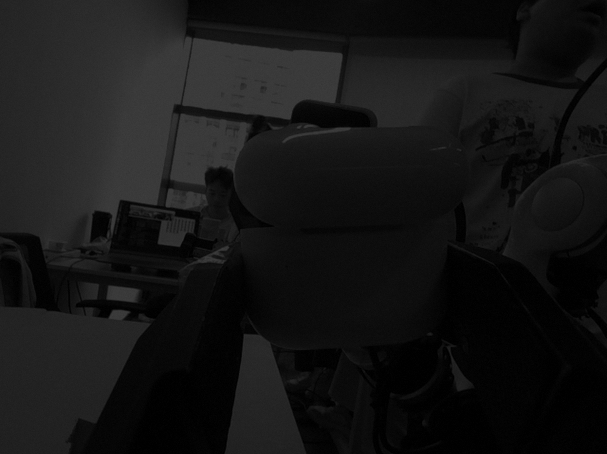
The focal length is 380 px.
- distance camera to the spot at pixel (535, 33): 81.6 centimeters
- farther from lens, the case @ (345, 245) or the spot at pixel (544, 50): the spot at pixel (544, 50)
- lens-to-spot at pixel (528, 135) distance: 70.6 centimeters
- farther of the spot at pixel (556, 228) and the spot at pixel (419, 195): the spot at pixel (556, 228)
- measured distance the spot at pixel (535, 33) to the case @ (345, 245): 100.0 centimeters
